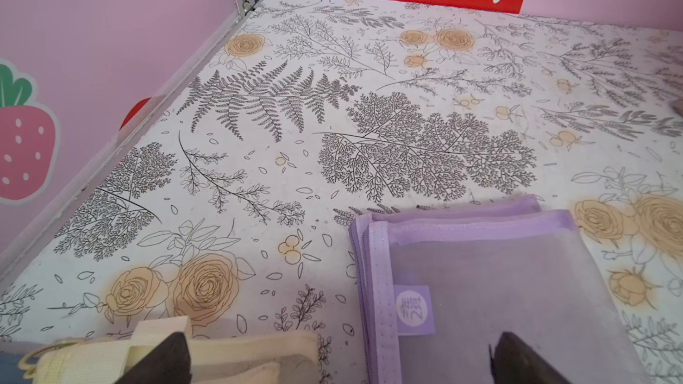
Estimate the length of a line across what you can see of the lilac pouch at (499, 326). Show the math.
True size: about 12.8 cm
Opposite edges: (367, 331), (620, 322)
Size in the image = sqrt((620 - 367)^2 + (331 - 322)^2) = 253 px
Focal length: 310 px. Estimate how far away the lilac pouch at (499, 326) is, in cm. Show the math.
Depth = focal length * true size / size in the image = 310 * 12.8 / 253 = 15.7 cm
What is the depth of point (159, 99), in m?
0.287
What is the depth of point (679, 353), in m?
0.147
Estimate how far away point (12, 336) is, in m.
0.169
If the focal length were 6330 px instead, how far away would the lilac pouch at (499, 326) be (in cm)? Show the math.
Depth = focal length * true size / size in the image = 6330 * 12.8 / 253 = 320.3 cm
